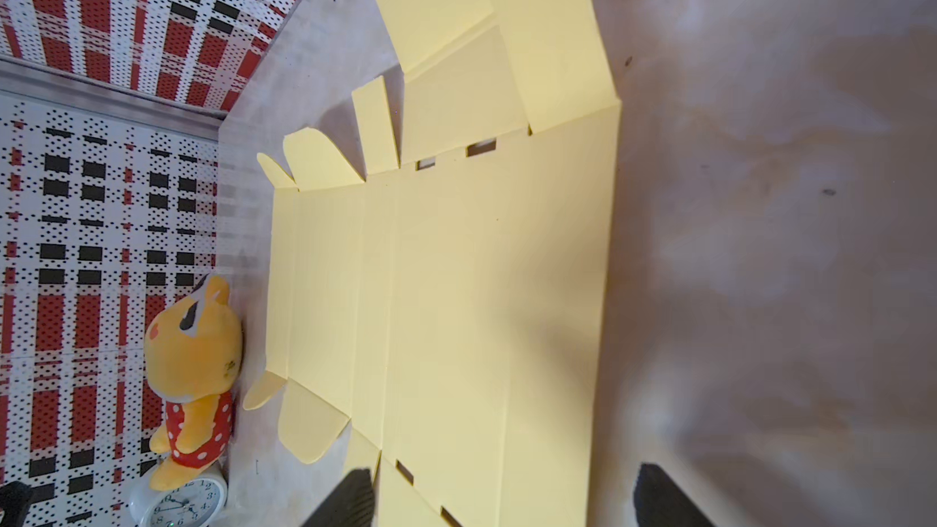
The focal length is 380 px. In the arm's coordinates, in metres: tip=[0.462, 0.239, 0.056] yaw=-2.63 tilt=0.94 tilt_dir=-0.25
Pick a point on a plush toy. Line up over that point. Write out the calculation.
Plush toy: at (195, 332)
Where the gripper would land: (569, 461)
Gap right in the picture ≈ -0.406 m
Gap up in the picture ≈ 0.033 m
Picture right, in the arm's axes = (cos(yaw), sin(yaw)) = (cos(-2.63), sin(-2.63)) = (-0.872, -0.490)
Picture up, in the arm's axes = (-sin(yaw), cos(yaw)) = (0.490, -0.872)
Move = gap right × picture right + gap up × picture up = -0.406 × (-0.872, -0.490) + 0.033 × (0.490, -0.872) = (0.370, 0.170) m
Target = tip + move = (0.462, 0.239) + (0.370, 0.170) = (0.832, 0.409) m
Length of the move = √(0.370² + 0.170²) = 0.407 m
Lined up to begin with (within 0.02 m)? 0.407 ≥ 0.02, so no
